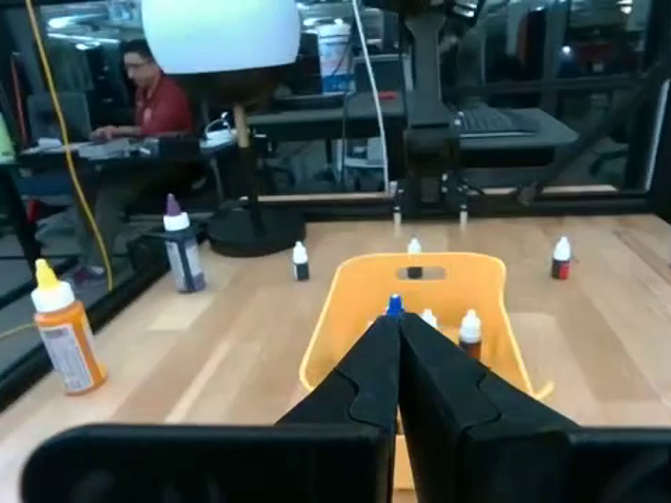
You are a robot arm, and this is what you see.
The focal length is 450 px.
Operator: Please compare the spot at pixel (399, 338) and the spot at pixel (112, 210) and say which is nearer to the camera.
Robot: spot at pixel (399, 338)
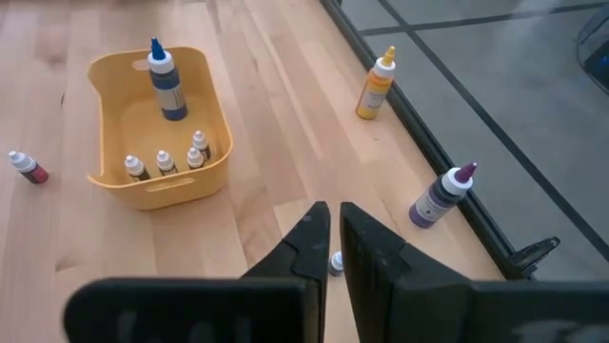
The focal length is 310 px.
Operator: Please compare the spot at pixel (255, 135) and the spot at pixel (291, 238) and say which is nearer to the camera.
Robot: spot at pixel (291, 238)
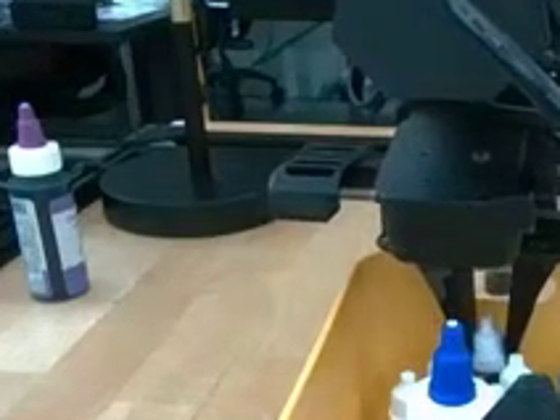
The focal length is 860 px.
Operator: Please compare the spot at pixel (51, 281) and the spot at pixel (188, 180) and say which is nearer to the camera.
Robot: spot at pixel (51, 281)
